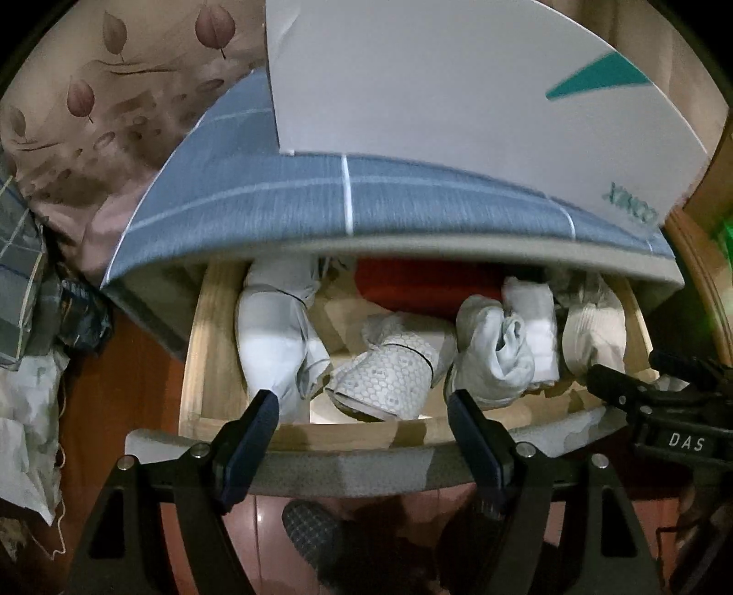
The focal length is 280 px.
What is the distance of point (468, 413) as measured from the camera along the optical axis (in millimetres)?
91

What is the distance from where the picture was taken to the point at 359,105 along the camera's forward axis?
9.3cm

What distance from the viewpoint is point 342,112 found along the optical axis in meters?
0.097

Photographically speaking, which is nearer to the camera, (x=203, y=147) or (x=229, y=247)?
(x=229, y=247)

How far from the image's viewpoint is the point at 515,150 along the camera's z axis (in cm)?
11.0

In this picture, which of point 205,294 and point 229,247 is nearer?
point 229,247

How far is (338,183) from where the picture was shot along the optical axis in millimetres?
126

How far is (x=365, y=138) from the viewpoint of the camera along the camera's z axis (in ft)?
0.360

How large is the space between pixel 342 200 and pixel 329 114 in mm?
41

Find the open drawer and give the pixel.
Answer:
(321,430)

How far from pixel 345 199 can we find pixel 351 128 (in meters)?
0.034

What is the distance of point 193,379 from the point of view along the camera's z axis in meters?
0.147

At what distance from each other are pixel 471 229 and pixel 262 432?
122 millimetres

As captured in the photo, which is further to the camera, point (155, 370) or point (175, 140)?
point (155, 370)

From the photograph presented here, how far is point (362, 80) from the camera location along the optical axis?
82mm

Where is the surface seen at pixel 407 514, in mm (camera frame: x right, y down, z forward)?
(84, 371, 427)

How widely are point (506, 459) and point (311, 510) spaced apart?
0.461 meters

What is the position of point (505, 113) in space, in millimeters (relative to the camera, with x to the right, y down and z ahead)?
(66, -93, 92)
